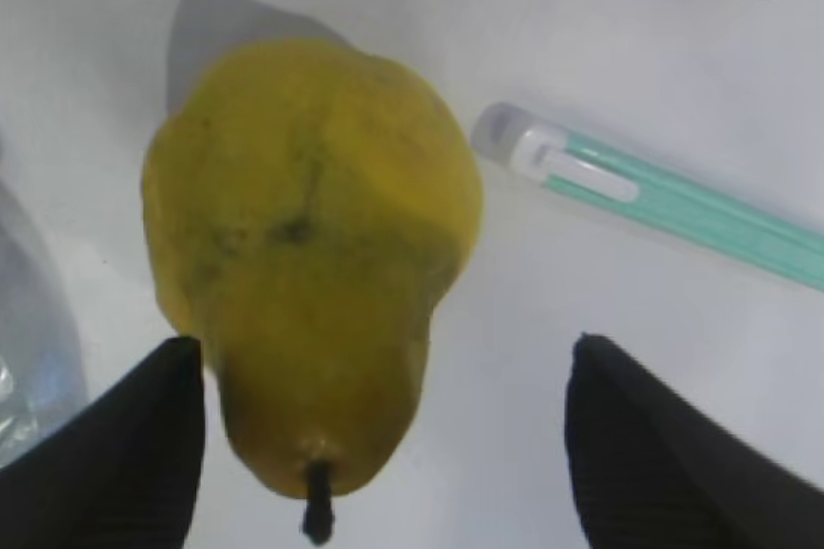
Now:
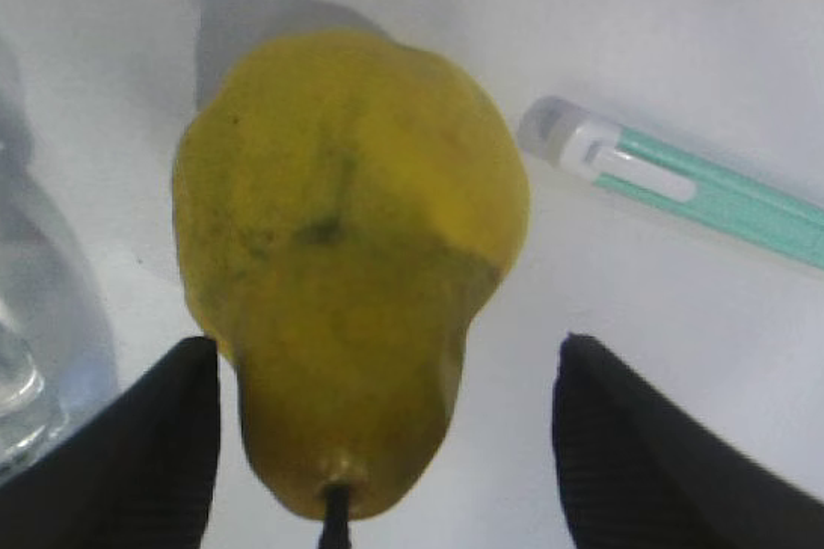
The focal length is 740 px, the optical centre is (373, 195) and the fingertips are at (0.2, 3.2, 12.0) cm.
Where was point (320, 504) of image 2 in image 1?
[302, 481]
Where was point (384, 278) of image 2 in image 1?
[351, 272]
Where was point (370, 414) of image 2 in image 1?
[344, 396]
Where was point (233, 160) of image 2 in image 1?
[204, 162]
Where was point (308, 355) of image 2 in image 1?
[283, 343]
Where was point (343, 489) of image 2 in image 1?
[323, 466]
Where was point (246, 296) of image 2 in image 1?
[220, 292]
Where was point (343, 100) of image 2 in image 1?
[310, 105]
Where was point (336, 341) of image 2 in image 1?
[309, 330]
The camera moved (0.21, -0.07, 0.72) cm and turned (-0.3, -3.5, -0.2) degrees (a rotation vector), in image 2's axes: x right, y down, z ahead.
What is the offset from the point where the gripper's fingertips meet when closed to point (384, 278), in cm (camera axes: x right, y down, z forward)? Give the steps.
Match in image 1: (351, 272)
Lens distortion: small
Corrected for the turn = (351, 272) rotated by (0.3, 3.5, 0.2) degrees = (396, 268)
Shift in x = 396 - 384 = 12 px
Pixels from centre = 396 - 373 = 23 px
Depth = (focal length * move right - pixels from centre * move ahead) / shift = (740 * 0.21 - 23 * 0.72) / 12 = (155.4 - 16.56) / 12 = 138.84 / 12 = 11.6 cm
Right of the camera = (x - centre x) * depth / focal length = (384 - 373) * 11.6 / 740 = 0.2 cm
Down from the camera = (y - centre y) * depth / focal length = (278 - 195) * 11.6 / 740 = 1.3 cm
Offset = (right, down, depth) - fingertips = (0.2, 1.3, 11.6) - (0.2, 3.2, 12.0) = (0.0, -1.9, -0.4) cm
Between the fingers? no
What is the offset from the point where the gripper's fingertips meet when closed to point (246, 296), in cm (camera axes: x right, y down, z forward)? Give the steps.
Match in image 1: (220, 292)
Lens distortion: small
Corrected for the turn = (220, 292) rotated by (0.3, 3.5, 0.2) degrees = (266, 287)
Shift in x = 266 - 246 = 20 px
Pixels from centre = 266 - 373 = -107 px
Depth = (focal length * move right - pixels from centre * move ahead) / shift = (740 * 0.21 - (-107) * 0.72) / 20 = (155.4 - (-77.04)) / 20 = 232.44 / 20 = 11.6 cm
Right of the camera = (x - centre x) * depth / focal length = (246 - 373) * 11.6 / 740 = -2.0 cm
Down from the camera = (y - centre y) * depth / focal length = (296 - 195) * 11.6 / 740 = 1.6 cm
Offset = (right, down, depth) - fingertips = (-2.0, 1.6, 11.6) - (0.2, 3.2, 12.0) = (-2.2, -1.6, -0.4) cm
Between the fingers? maybe
